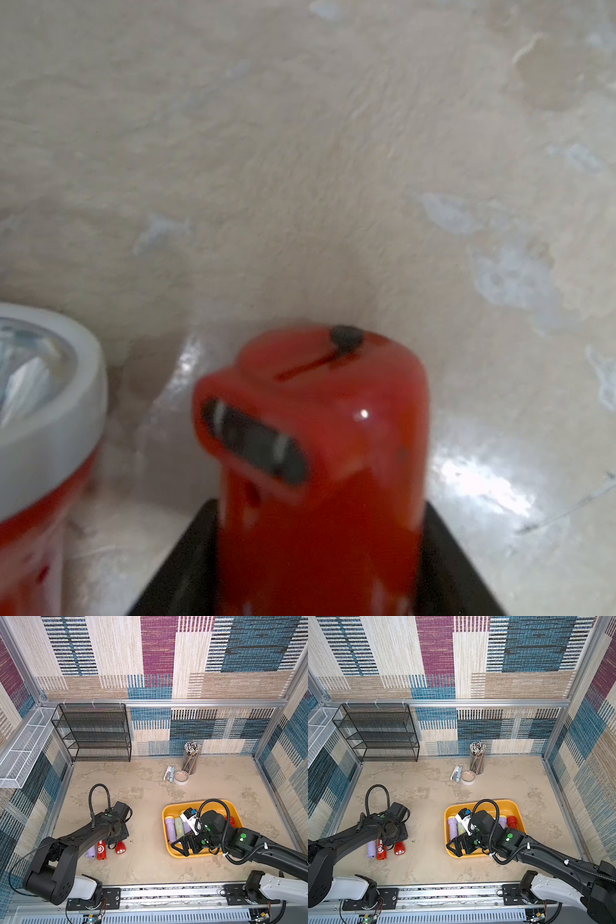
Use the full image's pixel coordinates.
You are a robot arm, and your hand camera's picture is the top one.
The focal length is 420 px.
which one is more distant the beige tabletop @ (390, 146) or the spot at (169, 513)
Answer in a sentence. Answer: Looking at the beige tabletop @ (390, 146) and the spot at (169, 513), the one further back is the spot at (169, 513).
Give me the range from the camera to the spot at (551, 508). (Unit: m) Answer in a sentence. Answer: The z-distance from the camera to the spot at (551, 508) is 0.098 meters.
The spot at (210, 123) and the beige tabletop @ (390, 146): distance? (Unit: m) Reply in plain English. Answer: Straight-line distance, the spot at (210, 123) to the beige tabletop @ (390, 146): 0.035 meters.
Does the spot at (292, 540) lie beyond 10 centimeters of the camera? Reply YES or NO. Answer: NO.
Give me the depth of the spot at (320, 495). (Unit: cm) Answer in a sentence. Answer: Along the camera's viewing axis, the spot at (320, 495) is 6.8 centimeters out.
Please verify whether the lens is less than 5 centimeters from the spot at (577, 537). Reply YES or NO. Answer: NO.
